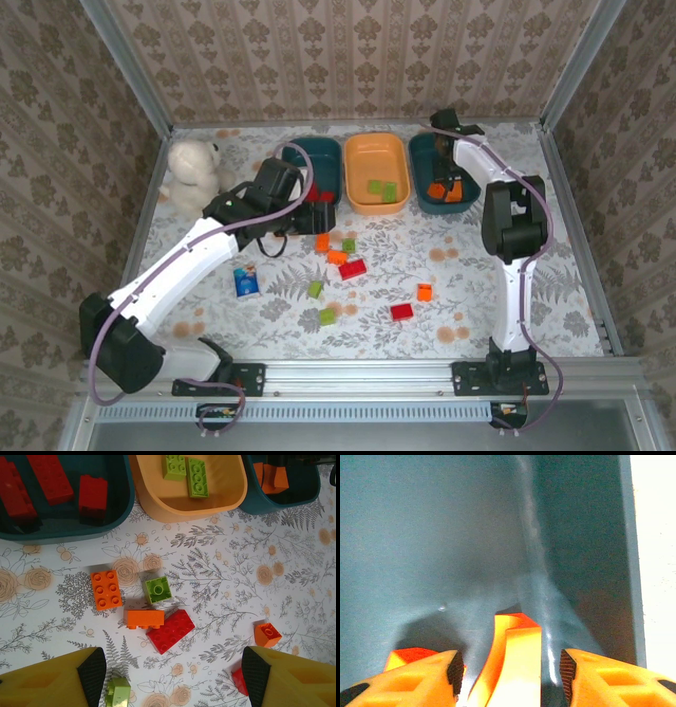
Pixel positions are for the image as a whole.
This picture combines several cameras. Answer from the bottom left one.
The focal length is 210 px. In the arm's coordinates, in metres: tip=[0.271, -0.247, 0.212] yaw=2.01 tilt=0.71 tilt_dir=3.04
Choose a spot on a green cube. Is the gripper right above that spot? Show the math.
Green cube: pixel (158, 590)
Where the gripper would land: (113, 627)
Gap right in the picture ~ 0.057 m
Gap up in the picture ~ 0.048 m
Picture right, in the arm's axes = (cos(yaw), sin(yaw)) = (cos(2.01), sin(2.01)) = (-0.425, 0.905)
Picture up, in the arm's axes = (-sin(yaw), cos(yaw)) = (-0.905, -0.425)
Move = gap right * picture right + gap up * picture up = 0.057 * (-0.425, 0.905) + 0.048 * (-0.905, -0.425) = (-0.068, 0.031) m
Goal = tip + move = (0.271, -0.247) + (-0.068, 0.031) = (0.203, -0.216) m
Distance to move = sqrt((-0.068)**2 + 0.031**2) = 0.075 m
Lined up (within 0.02 m)? 0.075 >= 0.02, so no
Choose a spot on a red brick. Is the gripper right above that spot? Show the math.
Red brick: pixel (169, 631)
Where the gripper would land: (113, 627)
Gap right in the picture ~ 0.074 m
Gap up in the picture ~ -0.008 m
Picture right, in the arm's axes = (cos(yaw), sin(yaw)) = (cos(2.01), sin(2.01)) = (-0.425, 0.905)
Picture up, in the arm's axes = (-sin(yaw), cos(yaw)) = (-0.905, -0.425)
Move = gap right * picture right + gap up * picture up = 0.074 * (-0.425, 0.905) + (-0.008) * (-0.905, -0.425) = (-0.024, 0.070) m
Goal = tip + move = (0.271, -0.247) + (-0.024, 0.070) = (0.247, -0.177) m
Distance to move = sqrt((-0.024)**2 + 0.070**2) = 0.074 m
Lined up (within 0.02 m)? 0.074 >= 0.02, so no
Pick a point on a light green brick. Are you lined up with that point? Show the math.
Light green brick: pixel (116, 692)
Where the gripper would land: (113, 627)
Gap right in the picture ~ 0.001 m
Gap up in the picture ~ -0.072 m
Picture right, in the arm's axes = (cos(yaw), sin(yaw)) = (cos(2.01), sin(2.01)) = (-0.425, 0.905)
Picture up, in the arm's axes = (-sin(yaw), cos(yaw)) = (-0.905, -0.425)
Move = gap right * picture right + gap up * picture up = 0.001 * (-0.425, 0.905) + (-0.072) * (-0.905, -0.425) = (0.065, 0.032) m
Goal = tip + move = (0.271, -0.247) + (0.065, 0.032) = (0.336, -0.215) m
Distance to move = sqrt(0.065**2 + 0.032**2) = 0.072 m
Lined up (within 0.02 m)? 0.072 >= 0.02, so no
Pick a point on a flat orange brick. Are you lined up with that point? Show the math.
Flat orange brick: pixel (145, 618)
Where the gripper would land: (113, 627)
Gap right in the picture ~ 0.035 m
Gap up in the picture ~ 0.010 m
Picture right, in the arm's axes = (cos(yaw), sin(yaw)) = (cos(2.01), sin(2.01)) = (-0.425, 0.905)
Picture up, in the arm's axes = (-sin(yaw), cos(yaw)) = (-0.905, -0.425)
Move = gap right * picture right + gap up * picture up = 0.035 * (-0.425, 0.905) + 0.010 * (-0.905, -0.425) = (-0.024, 0.027) m
Goal = tip + move = (0.271, -0.247) + (-0.024, 0.027) = (0.247, -0.220) m
Distance to move = sqrt((-0.024)**2 + 0.027**2) = 0.036 m
Lined up (within 0.02 m)? 0.036 >= 0.02, so no
